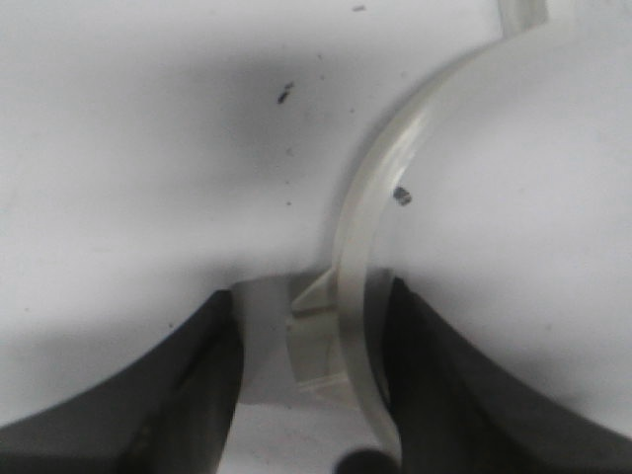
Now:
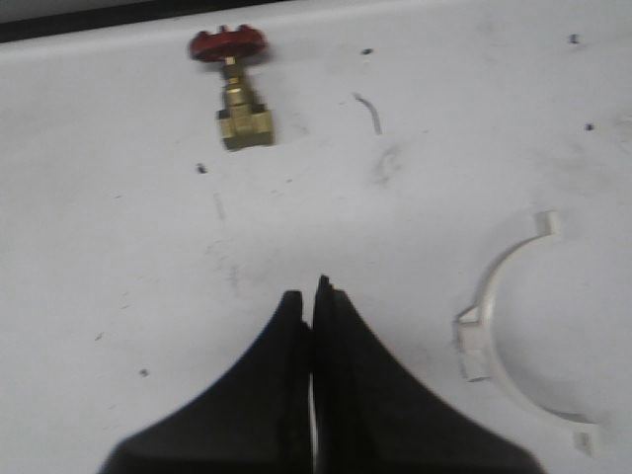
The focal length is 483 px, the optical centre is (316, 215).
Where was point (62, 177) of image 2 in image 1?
out of view
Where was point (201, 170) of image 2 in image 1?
out of view
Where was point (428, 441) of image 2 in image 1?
on the gripper
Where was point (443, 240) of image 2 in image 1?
out of view
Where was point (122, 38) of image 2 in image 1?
out of view
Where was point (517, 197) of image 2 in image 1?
out of view
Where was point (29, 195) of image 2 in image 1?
out of view
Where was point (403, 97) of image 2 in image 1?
out of view
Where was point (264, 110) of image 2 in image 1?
out of view
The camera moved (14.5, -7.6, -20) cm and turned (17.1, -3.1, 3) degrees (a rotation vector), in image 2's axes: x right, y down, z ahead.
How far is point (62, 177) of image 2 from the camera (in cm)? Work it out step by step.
In image 1: out of view, so can't triangulate
Depth ≈ 33.7 cm
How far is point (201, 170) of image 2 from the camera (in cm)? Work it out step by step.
In image 1: out of view, so can't triangulate
Depth ≈ 33.6 cm
